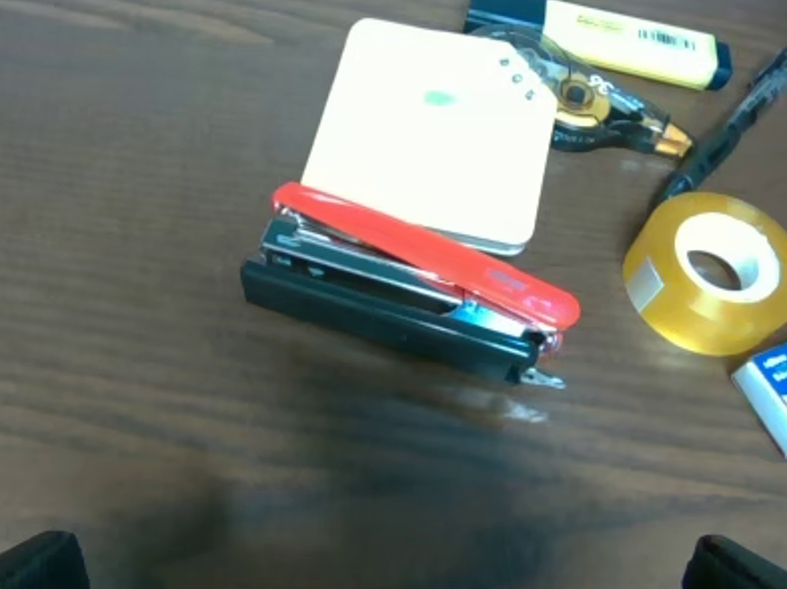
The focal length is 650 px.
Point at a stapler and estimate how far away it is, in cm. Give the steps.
Position in the image: (355, 269)
Endpoints: (262, 239), (560, 338)
Span in the image = √((560 - 262)² + (338 - 239)²) = 314 px
Physical span ≈ 9.6 cm
Depth = focal length × physical span / span in the image = 650 × 9.6 / 314 = 19.9 cm
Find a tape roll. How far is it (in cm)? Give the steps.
Position in the image: (715, 319)
Endpoints: (653, 214), (771, 331)
Span in the image = √((771 - 653)² + (331 - 214)²) = 166 px
Physical span ≈ 5.3 cm
Depth = focal length × physical span / span in the image = 650 × 5.3 / 166 = 20.8 cm
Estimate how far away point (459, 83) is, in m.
0.230
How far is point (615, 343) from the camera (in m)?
0.215
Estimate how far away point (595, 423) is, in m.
0.200
